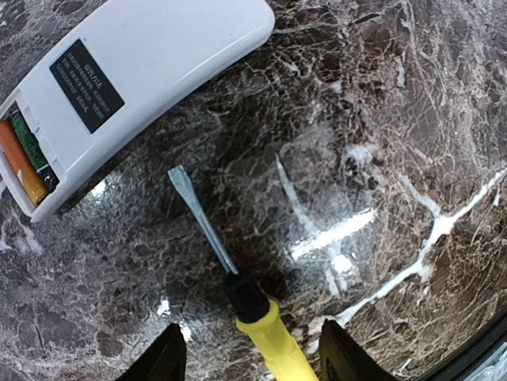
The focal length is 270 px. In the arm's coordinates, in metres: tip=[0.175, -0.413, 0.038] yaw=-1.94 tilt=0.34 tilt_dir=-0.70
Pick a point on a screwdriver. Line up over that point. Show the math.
Screwdriver: at (273, 345)
Spot straight below the gripper: (250, 324)
Error right in the picture ≈ 0.010 m
Error up in the picture ≈ -0.012 m
Picture right, in the arm's axes = (cos(yaw), sin(yaw)) = (cos(-1.94), sin(-1.94)) = (-0.361, -0.933)
Picture up, in the arm's axes = (-sin(yaw), cos(yaw)) = (0.933, -0.361)
Move = error right · picture right + error up · picture up = 0.010 · (-0.361, -0.933) + (-0.012) · (0.933, -0.361) = (-0.015, -0.005) m
Target = tip + move = (0.175, -0.413) + (-0.015, -0.005) = (0.160, -0.418) m
Distance to move = √((-0.015)² + (-0.005)²) = 0.016 m
Lined up before the move (within 0.02 m)? 0.016 < 0.02, so yes
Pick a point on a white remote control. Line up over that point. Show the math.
White remote control: at (151, 71)
Spot straight below the gripper: (250, 324)
Error right in the picture ≈ -0.033 m
Error up in the picture ≈ 0.097 m
Picture right, in the arm's axes = (cos(yaw), sin(yaw)) = (cos(-1.94), sin(-1.94)) = (-0.361, -0.933)
Picture up, in the arm's axes = (-sin(yaw), cos(yaw)) = (0.933, -0.361)
Move = error right · picture right + error up · picture up = -0.033 · (-0.361, -0.933) + 0.097 · (0.933, -0.361) = (0.102, -0.004) m
Target = tip + move = (0.175, -0.413) + (0.102, -0.004) = (0.277, -0.417) m
Distance to move = √(0.102² + (-0.004)²) = 0.102 m
Lined up before the move (within 0.02 m)? 0.102 ≥ 0.02, so no
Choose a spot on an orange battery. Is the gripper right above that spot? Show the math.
Orange battery: at (20, 163)
Spot straight below the gripper: (250, 324)
Error right in the picture ≈ -0.096 m
Error up in the picture ≈ 0.069 m
Picture right, in the arm's axes = (cos(yaw), sin(yaw)) = (cos(-1.94), sin(-1.94)) = (-0.361, -0.933)
Picture up, in the arm's axes = (-sin(yaw), cos(yaw)) = (0.933, -0.361)
Move = error right · picture right + error up · picture up = -0.096 · (-0.361, -0.933) + 0.069 · (0.933, -0.361) = (0.099, 0.065) m
Target = tip + move = (0.175, -0.413) + (0.099, 0.065) = (0.274, -0.348) m
Distance to move = √(0.099² + 0.065²) = 0.118 m
Lined up (within 0.02 m)? 0.118 ≥ 0.02, so no
